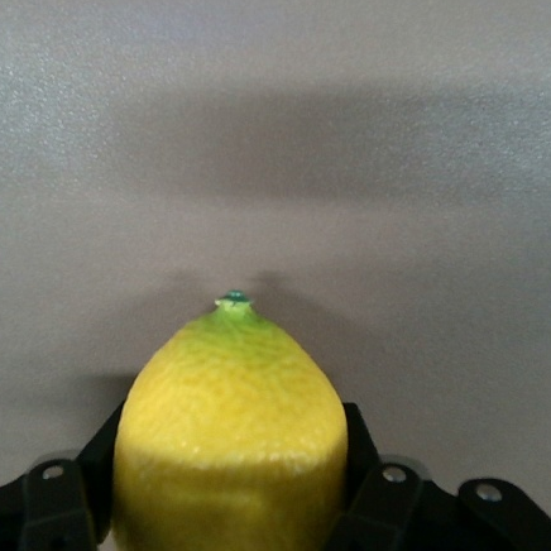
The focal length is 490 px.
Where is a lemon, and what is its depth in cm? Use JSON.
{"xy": [230, 456], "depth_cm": 10.5}
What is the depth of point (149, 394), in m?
0.118
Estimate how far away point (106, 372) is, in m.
0.154
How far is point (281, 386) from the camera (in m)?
0.117
